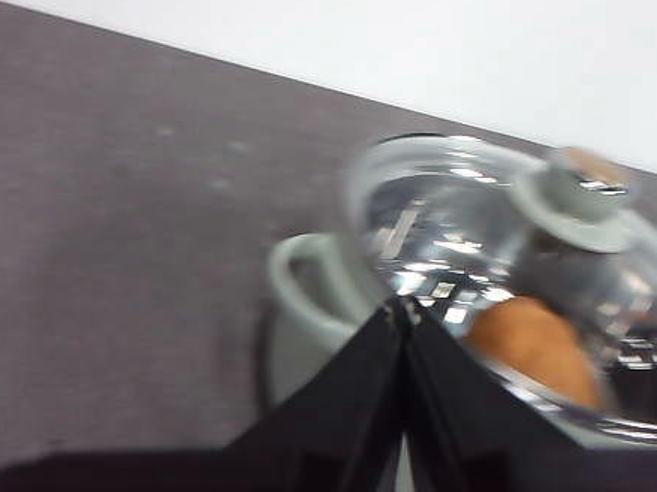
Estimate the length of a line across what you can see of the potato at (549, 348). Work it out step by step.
Real span ≈ 7.1 cm
Opposite edges: (479, 314), (598, 372)
Apparent span = √((598 − 479)² + (372 − 314)²) = 132 px
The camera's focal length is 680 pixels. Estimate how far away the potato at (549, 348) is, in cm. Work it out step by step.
Depth = focal length × real span ÷ apparent span = 680 × 7.1 ÷ 132 = 36.6 cm
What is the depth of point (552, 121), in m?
0.946
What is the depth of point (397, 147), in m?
0.418
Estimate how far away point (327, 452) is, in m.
0.073
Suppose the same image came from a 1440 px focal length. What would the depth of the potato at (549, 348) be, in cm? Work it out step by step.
Depth = focal length × real span ÷ apparent span = 1440 × 7.1 ÷ 132 = 77.5 cm
